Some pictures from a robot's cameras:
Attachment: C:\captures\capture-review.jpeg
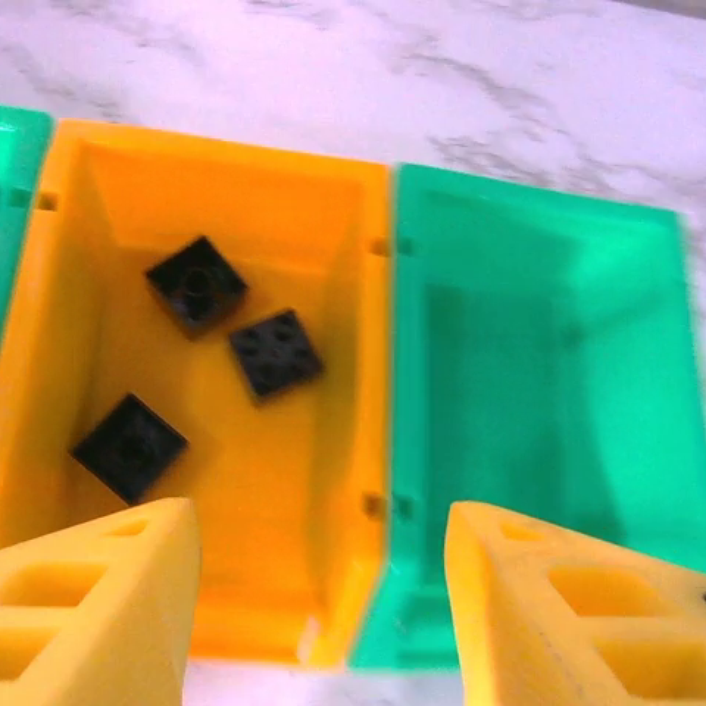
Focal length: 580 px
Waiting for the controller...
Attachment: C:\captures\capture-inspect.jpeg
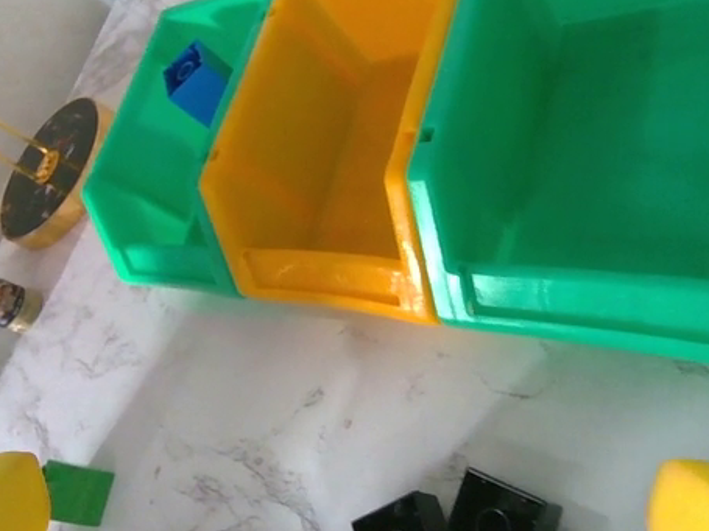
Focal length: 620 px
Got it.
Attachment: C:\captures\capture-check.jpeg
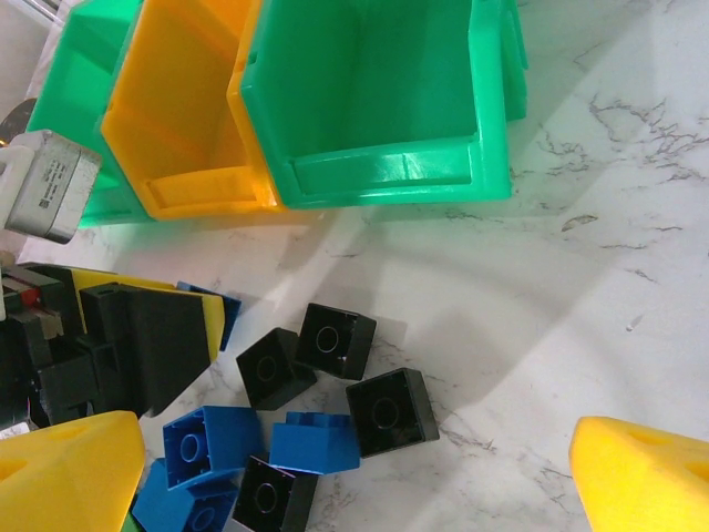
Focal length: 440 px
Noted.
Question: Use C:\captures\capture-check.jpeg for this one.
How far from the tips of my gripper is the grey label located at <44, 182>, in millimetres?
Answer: 170

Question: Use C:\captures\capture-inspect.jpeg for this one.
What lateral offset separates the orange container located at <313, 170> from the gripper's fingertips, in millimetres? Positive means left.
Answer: 21

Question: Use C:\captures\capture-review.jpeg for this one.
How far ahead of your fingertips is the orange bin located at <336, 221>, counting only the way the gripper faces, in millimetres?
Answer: 161

